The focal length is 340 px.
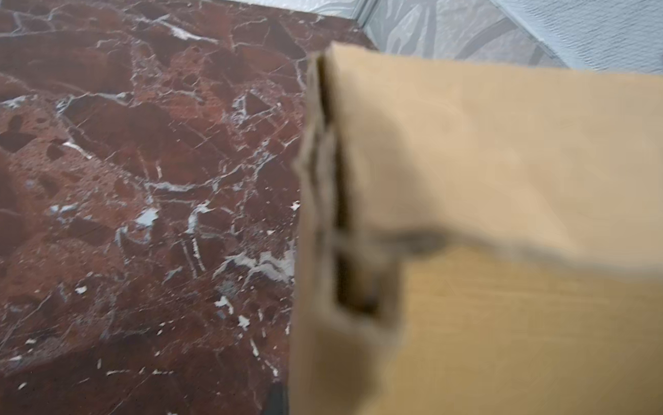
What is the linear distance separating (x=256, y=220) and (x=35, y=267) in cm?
18.9

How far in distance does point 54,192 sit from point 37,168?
0.028 metres

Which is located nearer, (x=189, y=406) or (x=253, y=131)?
(x=189, y=406)

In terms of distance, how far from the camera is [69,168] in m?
0.288

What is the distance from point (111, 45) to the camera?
0.392 m

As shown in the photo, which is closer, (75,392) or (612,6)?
(75,392)

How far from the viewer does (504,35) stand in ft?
2.111

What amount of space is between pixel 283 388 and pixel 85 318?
0.225 m

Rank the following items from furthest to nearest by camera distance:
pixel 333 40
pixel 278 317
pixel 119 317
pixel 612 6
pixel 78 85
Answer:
1. pixel 333 40
2. pixel 612 6
3. pixel 78 85
4. pixel 278 317
5. pixel 119 317

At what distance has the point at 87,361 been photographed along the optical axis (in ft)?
0.731

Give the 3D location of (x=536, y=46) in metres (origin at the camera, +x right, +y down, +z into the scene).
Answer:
(0.338, -0.251, 0.615)

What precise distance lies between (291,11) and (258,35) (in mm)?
144

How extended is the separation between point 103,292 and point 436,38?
722 millimetres

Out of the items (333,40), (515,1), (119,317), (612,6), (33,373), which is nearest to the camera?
(33,373)

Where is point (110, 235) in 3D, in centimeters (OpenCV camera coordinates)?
(-18.8, 2.2, 27.5)

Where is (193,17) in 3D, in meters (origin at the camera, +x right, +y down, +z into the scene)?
(-0.211, -0.269, 0.504)

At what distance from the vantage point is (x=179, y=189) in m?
0.332

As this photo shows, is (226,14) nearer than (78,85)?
No

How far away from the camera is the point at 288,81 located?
527mm

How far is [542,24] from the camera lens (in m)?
0.563

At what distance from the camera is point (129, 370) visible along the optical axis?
232 mm

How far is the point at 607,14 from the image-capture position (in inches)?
20.62
